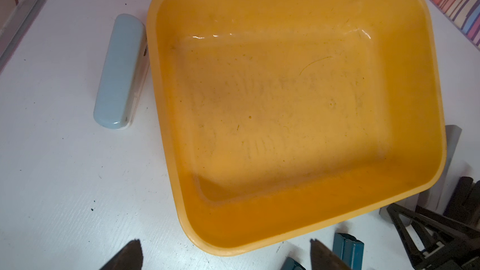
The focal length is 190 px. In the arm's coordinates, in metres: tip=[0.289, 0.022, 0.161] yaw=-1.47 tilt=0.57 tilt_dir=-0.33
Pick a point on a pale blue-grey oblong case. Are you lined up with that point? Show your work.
Pale blue-grey oblong case: pixel (120, 73)
Spot straight below the gripper: (191, 193)
Offset right in the image ≈ -0.073 m
Offset up in the image ≈ 0.119 m
Image right, in the arm's axes = (cos(yaw), sin(yaw)) = (cos(-1.47), sin(-1.47)) = (0.101, -0.995)
Image up, in the arm's axes = (-sin(yaw), cos(yaw)) = (0.995, 0.101)
Move = offset right · image right + offset up · image up = -0.073 · (0.101, -0.995) + 0.119 · (0.995, 0.101) = (0.111, 0.085) m
New position = tip + move = (0.289, 0.022) + (0.111, 0.085) = (0.400, 0.107) m
Distance to move = √(0.111² + 0.085²) = 0.140 m
Lined up (within 0.02 m)? 0.140 ≥ 0.02, so no
